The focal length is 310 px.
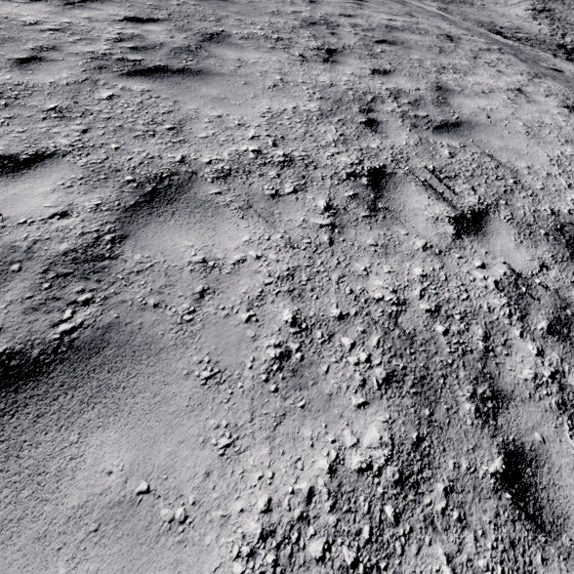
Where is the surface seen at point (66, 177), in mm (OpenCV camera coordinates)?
(-1773, -884, 2532)

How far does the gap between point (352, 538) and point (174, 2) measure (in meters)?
8.32

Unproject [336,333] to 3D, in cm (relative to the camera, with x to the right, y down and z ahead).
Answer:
(33, 31, 207)

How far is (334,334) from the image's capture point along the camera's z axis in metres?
2.06

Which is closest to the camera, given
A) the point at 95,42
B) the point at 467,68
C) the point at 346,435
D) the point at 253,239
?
the point at 346,435

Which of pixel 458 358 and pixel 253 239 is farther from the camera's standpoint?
pixel 253 239

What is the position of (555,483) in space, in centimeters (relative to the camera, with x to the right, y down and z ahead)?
(149, 109, 172)

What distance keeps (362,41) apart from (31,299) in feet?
26.3

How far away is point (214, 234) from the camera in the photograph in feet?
7.97

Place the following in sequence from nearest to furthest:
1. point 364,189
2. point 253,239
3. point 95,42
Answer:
point 253,239
point 364,189
point 95,42

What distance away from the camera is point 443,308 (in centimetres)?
238

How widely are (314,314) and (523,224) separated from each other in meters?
2.78

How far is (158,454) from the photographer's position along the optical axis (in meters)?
1.48

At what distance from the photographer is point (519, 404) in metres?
1.99

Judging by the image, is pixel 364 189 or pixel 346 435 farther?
pixel 364 189

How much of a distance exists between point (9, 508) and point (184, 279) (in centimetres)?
135

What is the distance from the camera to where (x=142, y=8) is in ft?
17.7

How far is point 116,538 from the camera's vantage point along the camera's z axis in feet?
4.18

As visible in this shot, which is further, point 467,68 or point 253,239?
point 467,68

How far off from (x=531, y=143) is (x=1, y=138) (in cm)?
661

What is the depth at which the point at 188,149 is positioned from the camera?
308 cm

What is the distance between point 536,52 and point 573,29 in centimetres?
6262

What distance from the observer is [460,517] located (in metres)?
1.54
